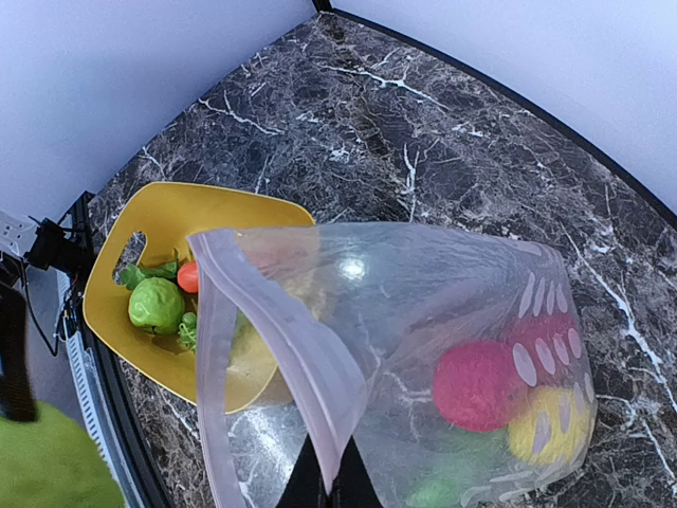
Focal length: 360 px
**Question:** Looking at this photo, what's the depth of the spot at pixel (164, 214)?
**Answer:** 46.9 centimetres

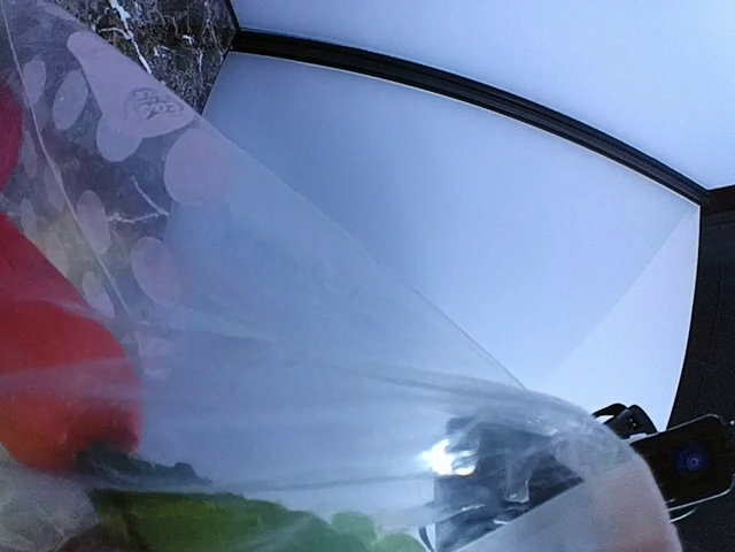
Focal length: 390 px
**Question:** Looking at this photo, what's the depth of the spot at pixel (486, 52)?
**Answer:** 48.5 centimetres

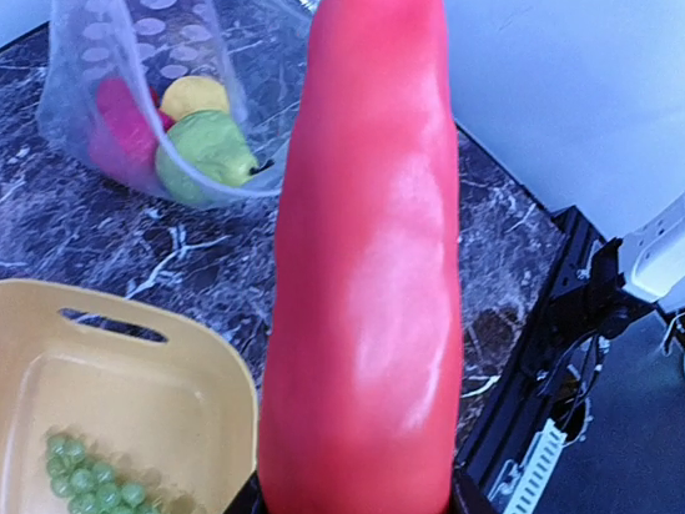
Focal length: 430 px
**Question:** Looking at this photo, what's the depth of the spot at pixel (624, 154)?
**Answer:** 51.3 centimetres

